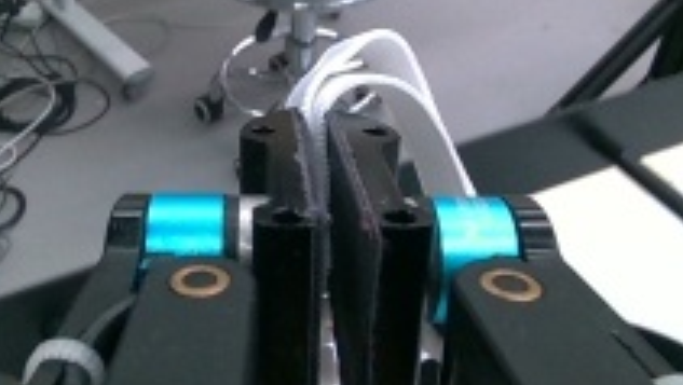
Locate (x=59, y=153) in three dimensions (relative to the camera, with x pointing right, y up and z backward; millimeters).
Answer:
(-582, 79, -1390)

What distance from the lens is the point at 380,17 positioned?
1.843 meters

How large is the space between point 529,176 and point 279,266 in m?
0.104

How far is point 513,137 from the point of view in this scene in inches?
6.34

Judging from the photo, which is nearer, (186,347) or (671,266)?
(186,347)

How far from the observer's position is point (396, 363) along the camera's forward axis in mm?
87

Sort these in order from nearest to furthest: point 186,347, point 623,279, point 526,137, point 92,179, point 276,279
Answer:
point 186,347 < point 276,279 < point 526,137 < point 623,279 < point 92,179

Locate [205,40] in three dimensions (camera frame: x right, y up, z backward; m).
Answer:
(-0.343, 0.383, -1.722)

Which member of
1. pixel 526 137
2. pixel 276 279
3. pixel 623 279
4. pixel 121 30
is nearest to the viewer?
pixel 276 279

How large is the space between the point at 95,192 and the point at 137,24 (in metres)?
0.626

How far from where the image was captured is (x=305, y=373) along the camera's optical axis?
0.087m

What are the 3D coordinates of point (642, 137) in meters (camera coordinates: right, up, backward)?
(0.073, 0.014, -0.183)

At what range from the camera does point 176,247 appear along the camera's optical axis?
85 millimetres

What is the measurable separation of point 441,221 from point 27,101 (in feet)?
5.188

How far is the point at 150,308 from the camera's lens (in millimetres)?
65

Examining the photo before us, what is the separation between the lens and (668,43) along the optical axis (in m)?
1.471

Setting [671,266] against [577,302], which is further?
[671,266]

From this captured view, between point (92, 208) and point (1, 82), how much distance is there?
463 millimetres

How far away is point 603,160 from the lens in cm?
18.0

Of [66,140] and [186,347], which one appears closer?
[186,347]

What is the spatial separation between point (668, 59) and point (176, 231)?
158.3 centimetres

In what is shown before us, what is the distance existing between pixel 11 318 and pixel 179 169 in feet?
4.230

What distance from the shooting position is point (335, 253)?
9.5cm
